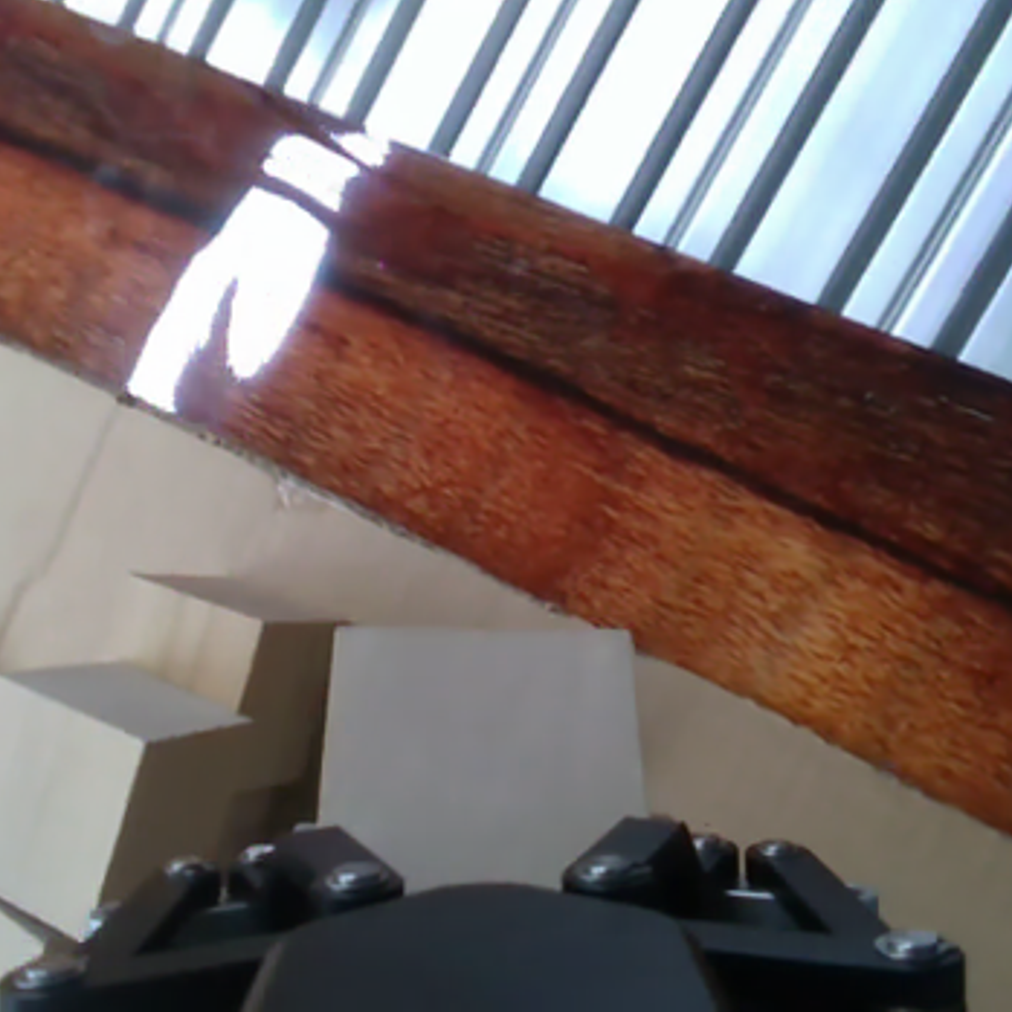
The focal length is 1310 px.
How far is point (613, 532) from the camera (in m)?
0.459
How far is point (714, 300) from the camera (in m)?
0.454
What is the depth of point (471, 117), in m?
0.494
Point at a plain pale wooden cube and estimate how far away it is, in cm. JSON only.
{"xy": [105, 766], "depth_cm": 37.6}
